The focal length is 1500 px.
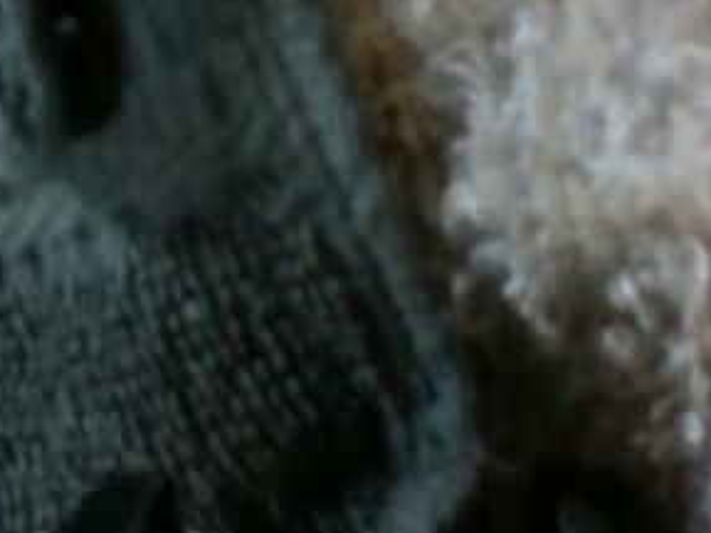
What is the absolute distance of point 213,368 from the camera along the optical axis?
12.1 centimetres

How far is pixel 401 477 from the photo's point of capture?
12.0cm

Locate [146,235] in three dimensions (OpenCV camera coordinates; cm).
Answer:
(-1.7, -0.3, 12.2)

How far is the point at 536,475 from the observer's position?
11.6 cm

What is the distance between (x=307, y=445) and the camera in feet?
0.392

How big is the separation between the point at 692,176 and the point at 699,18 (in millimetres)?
11

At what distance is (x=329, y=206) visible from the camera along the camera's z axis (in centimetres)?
11.7

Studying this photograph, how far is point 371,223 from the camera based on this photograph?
117 millimetres

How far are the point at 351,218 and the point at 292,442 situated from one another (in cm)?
1.9

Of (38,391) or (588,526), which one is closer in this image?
(588,526)

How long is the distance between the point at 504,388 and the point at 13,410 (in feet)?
0.140

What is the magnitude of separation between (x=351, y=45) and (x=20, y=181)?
0.033 meters

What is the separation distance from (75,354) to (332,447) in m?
0.024

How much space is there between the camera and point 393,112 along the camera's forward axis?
11.4 cm

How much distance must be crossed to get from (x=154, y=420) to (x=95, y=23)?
0.108 feet

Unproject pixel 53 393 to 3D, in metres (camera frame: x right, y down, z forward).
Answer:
(-0.026, 0.011, 0.127)

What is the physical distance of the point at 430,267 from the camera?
4.60 inches

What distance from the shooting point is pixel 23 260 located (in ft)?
0.417

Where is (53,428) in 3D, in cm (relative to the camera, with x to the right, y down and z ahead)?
(-2.6, 1.4, 12.8)
